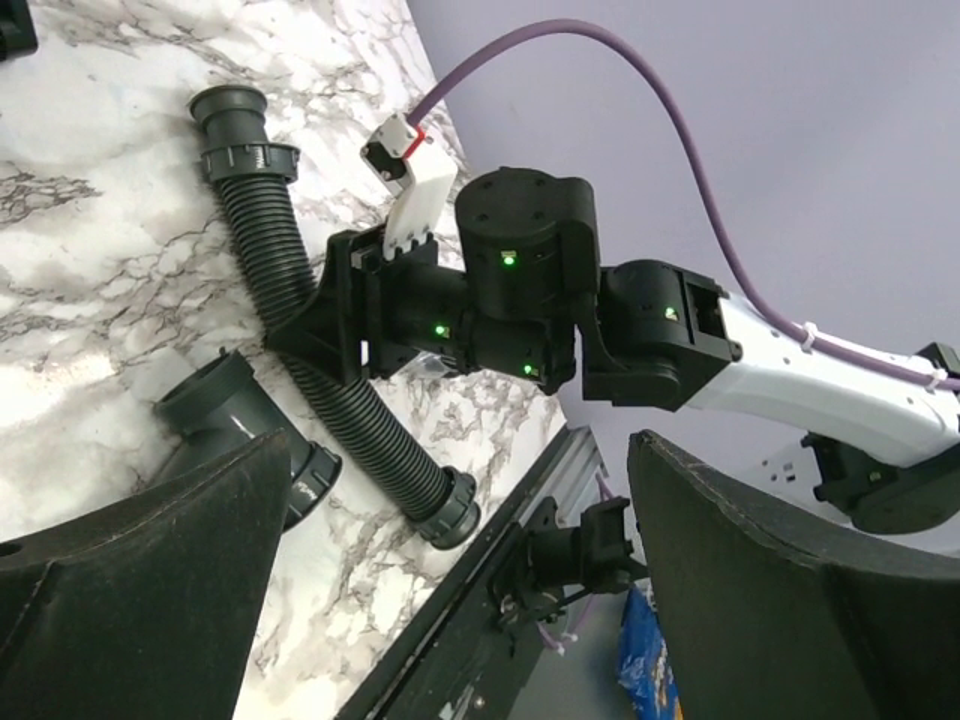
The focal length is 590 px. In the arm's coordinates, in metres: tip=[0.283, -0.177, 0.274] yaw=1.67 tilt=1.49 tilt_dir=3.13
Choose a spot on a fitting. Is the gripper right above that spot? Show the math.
Fitting: pixel (225, 428)
Going straight down, the gripper lands at: (3, 570)
Gap right in the picture: about 0.062 m
Gap up in the picture: about 0.085 m
Picture right, in the arm's axes = (cos(yaw), sin(yaw)) = (cos(1.67), sin(1.67)) = (-0.099, 0.995)
Picture up, in the arm's axes = (-sin(yaw), cos(yaw)) = (-0.995, -0.099)
Move = gap right * picture right + gap up * picture up = 0.062 * (-0.099, 0.995) + 0.085 * (-0.995, -0.099) = (-0.091, 0.053) m
New position = tip + move = (0.283, -0.177) + (-0.091, 0.053) = (0.192, -0.124) m
Length of the move = sqrt((-0.091)^2 + 0.053^2) = 0.105 m
Lined up (within 0.02 m)? 0.105 >= 0.02, so no
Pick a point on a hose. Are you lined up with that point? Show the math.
Hose: pixel (345, 398)
Going straight down, the gripper lands at: (3, 570)
Gap right in the picture: about 0.155 m
Gap up in the picture: about 0.151 m
Picture right, in the arm's axes = (cos(yaw), sin(yaw)) = (cos(1.67), sin(1.67)) = (-0.099, 0.995)
Picture up, in the arm's axes = (-sin(yaw), cos(yaw)) = (-0.995, -0.099)
Move = gap right * picture right + gap up * picture up = 0.155 * (-0.099, 0.995) + 0.151 * (-0.995, -0.099) = (-0.166, 0.139) m
New position = tip + move = (0.283, -0.177) + (-0.166, 0.139) = (0.117, -0.038) m
Length of the move = sqrt((-0.166)^2 + 0.139^2) = 0.217 m
Lined up (within 0.02 m)? 0.217 >= 0.02, so no
